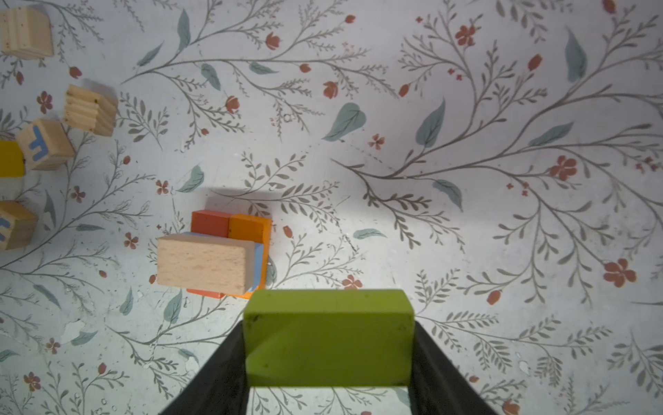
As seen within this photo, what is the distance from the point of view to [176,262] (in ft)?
0.476

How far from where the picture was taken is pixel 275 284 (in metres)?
0.187

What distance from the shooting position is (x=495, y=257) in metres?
0.165

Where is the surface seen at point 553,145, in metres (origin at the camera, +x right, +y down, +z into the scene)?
(0.150, -0.036, 0.155)

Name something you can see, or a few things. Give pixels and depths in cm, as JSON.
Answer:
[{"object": "lime-green brick", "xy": [328, 337], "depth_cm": 8.1}, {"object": "tower", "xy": [247, 230], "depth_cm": 17.1}, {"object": "tan brick", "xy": [203, 262], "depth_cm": 14.3}]

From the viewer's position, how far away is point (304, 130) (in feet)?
0.575

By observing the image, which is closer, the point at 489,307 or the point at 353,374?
the point at 353,374

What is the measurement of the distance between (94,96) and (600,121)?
1.187 ft

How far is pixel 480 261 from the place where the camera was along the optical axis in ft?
0.546

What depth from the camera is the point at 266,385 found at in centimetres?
8.4

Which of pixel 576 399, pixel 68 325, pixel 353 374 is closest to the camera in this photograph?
pixel 353 374

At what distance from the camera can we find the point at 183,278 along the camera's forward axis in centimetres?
14.5

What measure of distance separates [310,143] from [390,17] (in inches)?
3.86

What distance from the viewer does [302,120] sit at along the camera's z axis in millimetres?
175

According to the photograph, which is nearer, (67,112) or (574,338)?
(574,338)

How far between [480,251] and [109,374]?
33.6 centimetres

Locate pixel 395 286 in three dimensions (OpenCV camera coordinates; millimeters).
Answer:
(50, 60, 175)

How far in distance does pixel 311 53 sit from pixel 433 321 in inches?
8.17
